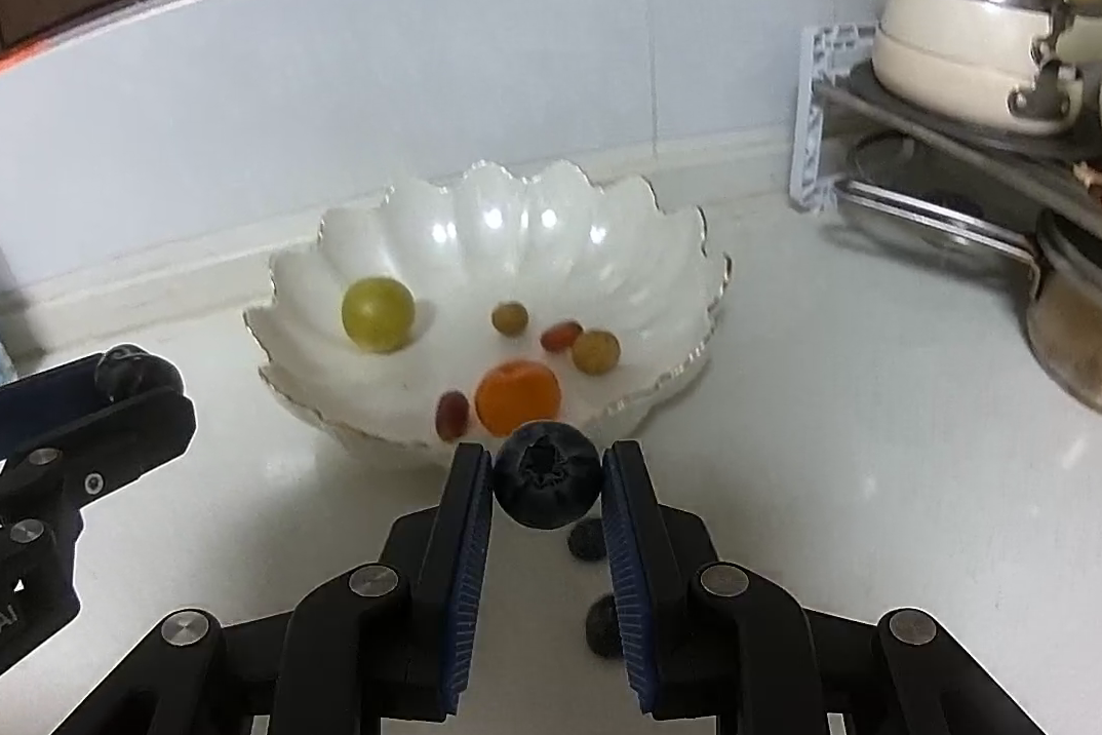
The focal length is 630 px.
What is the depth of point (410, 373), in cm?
38.8
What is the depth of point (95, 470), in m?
0.110
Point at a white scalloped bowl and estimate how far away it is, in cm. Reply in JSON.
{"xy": [562, 244], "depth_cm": 46.5}
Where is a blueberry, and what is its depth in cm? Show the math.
Position in the image: (545, 475)
Edge pixels: (524, 523), (572, 427)
Span in pixels = sqrt((572 - 524)^2 + (523 - 427)^2) = 107 px
Actual span ≈ 2.2 cm
Distance = focal length * actual span / span in pixels = 630 * 2.2 / 107 = 13.0 cm
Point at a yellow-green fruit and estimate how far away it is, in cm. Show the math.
Position in the image: (380, 309)
Edge pixels: (378, 277), (378, 352)
Span in pixels = 352 - 277 = 75 px
Actual span ≈ 4.7 cm
Distance = focal length * actual span / span in pixels = 630 * 4.7 / 75 = 39.5 cm
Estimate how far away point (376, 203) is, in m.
0.493
